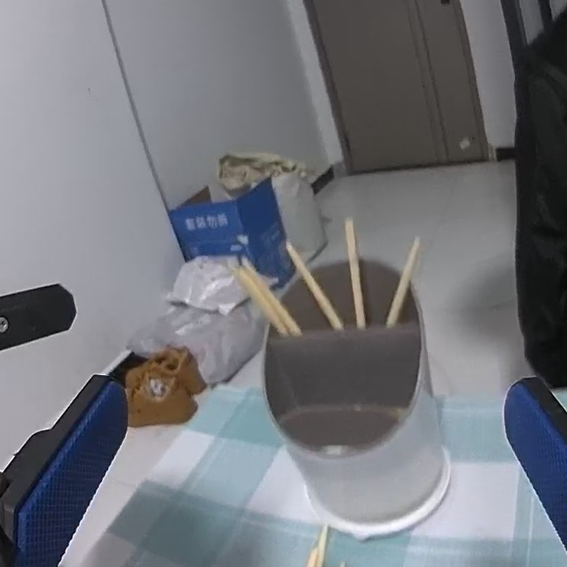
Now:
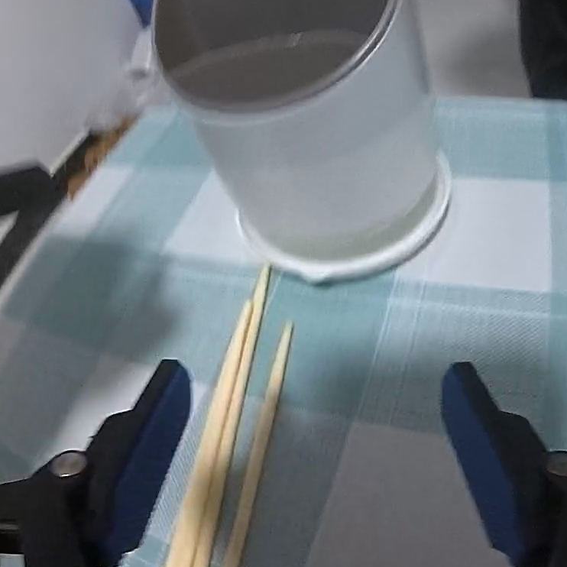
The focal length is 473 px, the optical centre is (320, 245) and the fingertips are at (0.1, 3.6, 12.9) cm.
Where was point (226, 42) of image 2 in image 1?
[311, 401]
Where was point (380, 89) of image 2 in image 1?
[407, 441]
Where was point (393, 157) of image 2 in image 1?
[415, 469]
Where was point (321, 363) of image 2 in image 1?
out of view
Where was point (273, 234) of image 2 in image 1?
[334, 509]
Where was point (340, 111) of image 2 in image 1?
[385, 454]
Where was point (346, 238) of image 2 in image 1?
[382, 513]
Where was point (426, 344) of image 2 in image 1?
out of view
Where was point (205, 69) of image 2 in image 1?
[298, 417]
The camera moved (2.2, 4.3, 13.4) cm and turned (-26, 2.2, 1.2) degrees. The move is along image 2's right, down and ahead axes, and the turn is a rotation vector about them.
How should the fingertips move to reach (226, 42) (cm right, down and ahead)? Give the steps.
In image 1: (311, 401)
Lens distortion: too large to triangulate
Estimated depth: about 20.1 cm
Right of the camera: about -4.3 cm
Down from the camera: about -9.4 cm
From the fingertips = (right, down, depth) - fingertips = (-4.3, -9.4, 20.1) - (0.1, 3.6, 12.9) = (-4.4, -13.0, 7.2) cm
If I closed now, would that point be between the fingertips? no
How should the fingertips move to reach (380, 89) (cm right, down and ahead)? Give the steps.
In image 1: (407, 441)
Lens distortion: too large to triangulate
Estimated depth: about 15.8 cm
Right of the camera: about 2.1 cm
Down from the camera: about -5.5 cm
From the fingertips = (right, down, depth) - fingertips = (2.1, -5.5, 15.8) - (0.1, 3.6, 12.9) = (2.0, -9.1, 2.9) cm
If I closed now, would that point be between the fingertips? no
